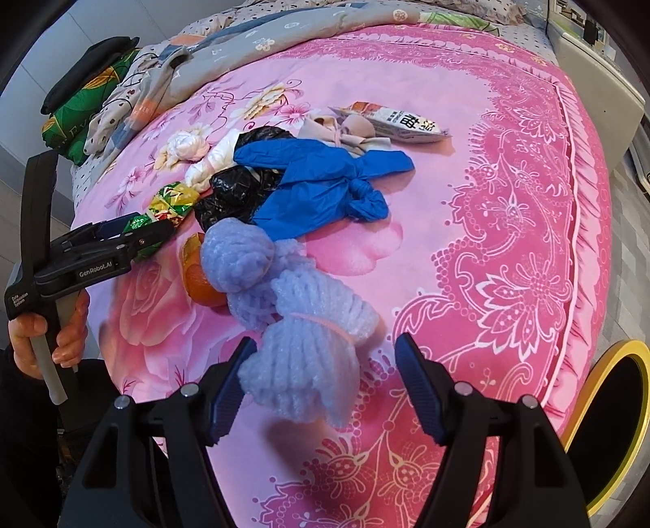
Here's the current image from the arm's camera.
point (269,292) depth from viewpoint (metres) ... 0.13
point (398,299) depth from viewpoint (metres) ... 0.15
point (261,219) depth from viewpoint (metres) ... 0.20
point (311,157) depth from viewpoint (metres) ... 0.17
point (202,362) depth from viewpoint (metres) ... 0.16
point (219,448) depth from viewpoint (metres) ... 0.13
